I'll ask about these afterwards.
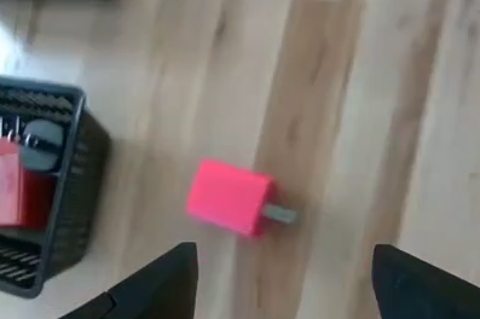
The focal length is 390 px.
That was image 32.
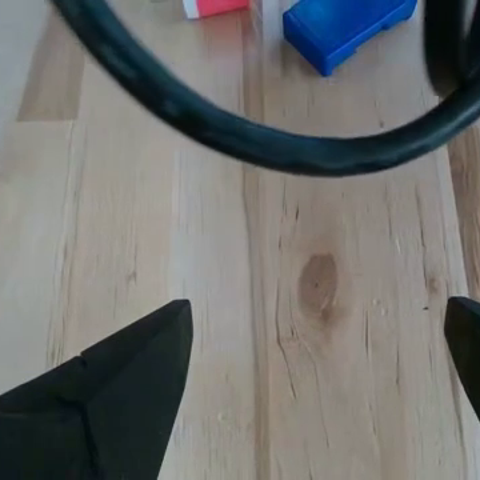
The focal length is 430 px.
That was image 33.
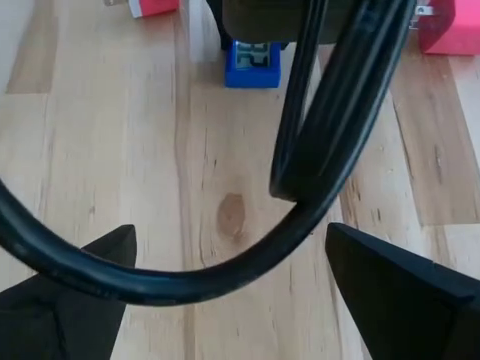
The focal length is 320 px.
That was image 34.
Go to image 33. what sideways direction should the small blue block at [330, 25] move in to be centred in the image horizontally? left
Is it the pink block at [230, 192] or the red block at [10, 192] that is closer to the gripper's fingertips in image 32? pink block
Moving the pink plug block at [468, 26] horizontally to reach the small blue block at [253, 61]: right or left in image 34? left
